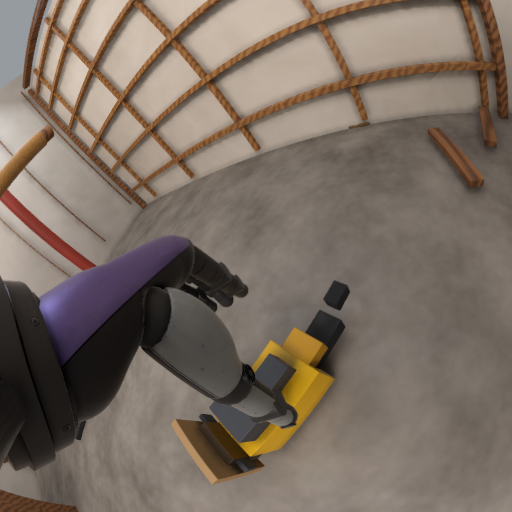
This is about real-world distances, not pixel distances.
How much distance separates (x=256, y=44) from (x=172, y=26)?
0.539 m

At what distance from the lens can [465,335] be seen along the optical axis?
12.22 inches

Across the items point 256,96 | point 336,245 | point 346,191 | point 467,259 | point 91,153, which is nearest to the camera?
point 467,259

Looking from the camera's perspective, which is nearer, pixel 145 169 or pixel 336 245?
pixel 336 245

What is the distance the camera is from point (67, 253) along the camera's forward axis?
1.248 meters

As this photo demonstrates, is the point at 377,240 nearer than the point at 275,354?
No

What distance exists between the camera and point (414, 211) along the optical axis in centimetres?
55.5

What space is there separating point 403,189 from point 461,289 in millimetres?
396

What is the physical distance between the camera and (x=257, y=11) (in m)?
0.592

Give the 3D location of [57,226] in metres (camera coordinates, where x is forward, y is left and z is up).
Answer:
(1.688, 2.093, 0.311)

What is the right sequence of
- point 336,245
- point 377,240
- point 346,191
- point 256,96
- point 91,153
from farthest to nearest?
point 91,153 > point 256,96 > point 346,191 > point 336,245 > point 377,240

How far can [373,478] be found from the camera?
0.799ft

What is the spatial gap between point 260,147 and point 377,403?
1.432 metres

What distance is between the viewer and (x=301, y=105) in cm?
100.9

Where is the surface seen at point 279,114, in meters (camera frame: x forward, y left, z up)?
(1.103, -0.135, 0.813)

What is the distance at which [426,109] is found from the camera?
71.8 centimetres

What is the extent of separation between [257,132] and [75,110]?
179.0 cm

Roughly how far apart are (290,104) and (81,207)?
232.1cm

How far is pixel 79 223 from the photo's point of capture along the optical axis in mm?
1897

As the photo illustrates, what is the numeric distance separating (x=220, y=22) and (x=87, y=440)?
2363 mm

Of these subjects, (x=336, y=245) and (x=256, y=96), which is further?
(x=256, y=96)

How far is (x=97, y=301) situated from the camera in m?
0.081

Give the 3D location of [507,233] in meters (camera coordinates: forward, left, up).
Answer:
(0.325, -0.686, 0.061)
